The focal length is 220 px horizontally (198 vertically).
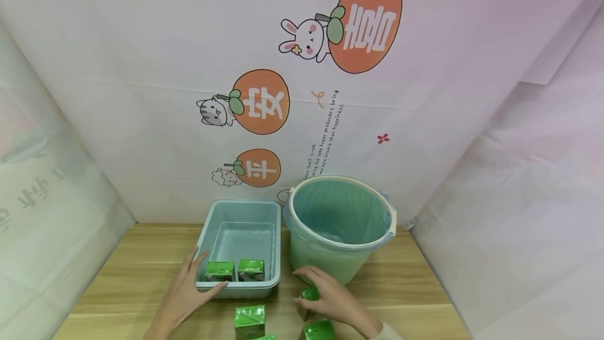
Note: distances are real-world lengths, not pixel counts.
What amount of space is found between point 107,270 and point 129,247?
0.271 ft

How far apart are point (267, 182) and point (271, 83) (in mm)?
321

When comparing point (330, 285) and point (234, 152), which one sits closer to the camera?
point (330, 285)

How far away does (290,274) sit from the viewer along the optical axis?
67.1 centimetres

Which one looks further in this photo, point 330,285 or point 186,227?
point 186,227

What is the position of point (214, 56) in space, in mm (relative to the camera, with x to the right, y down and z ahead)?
(-153, -236, 422)

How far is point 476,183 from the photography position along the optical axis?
2.025ft

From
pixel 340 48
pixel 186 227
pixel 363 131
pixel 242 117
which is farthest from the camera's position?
pixel 186 227

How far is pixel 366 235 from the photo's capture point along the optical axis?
0.68 meters

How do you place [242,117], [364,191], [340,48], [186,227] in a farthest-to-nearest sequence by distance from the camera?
[186,227] → [364,191] → [242,117] → [340,48]

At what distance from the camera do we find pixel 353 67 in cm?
44.6

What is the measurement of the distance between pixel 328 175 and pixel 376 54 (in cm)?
35.2

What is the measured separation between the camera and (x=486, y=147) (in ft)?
1.95

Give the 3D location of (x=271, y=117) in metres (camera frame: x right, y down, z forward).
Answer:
(-0.057, -0.131, 0.510)

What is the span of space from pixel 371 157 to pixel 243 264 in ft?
1.53

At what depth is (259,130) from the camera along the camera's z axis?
532 millimetres

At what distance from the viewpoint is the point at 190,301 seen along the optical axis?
444mm

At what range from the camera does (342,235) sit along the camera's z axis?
768 mm

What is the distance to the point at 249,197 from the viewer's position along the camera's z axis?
2.322 feet

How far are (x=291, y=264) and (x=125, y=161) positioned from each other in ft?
1.88

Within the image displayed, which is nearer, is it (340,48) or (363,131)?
(340,48)

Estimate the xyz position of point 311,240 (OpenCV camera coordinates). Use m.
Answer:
(0.032, 0.169, 0.478)

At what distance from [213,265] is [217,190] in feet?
0.78
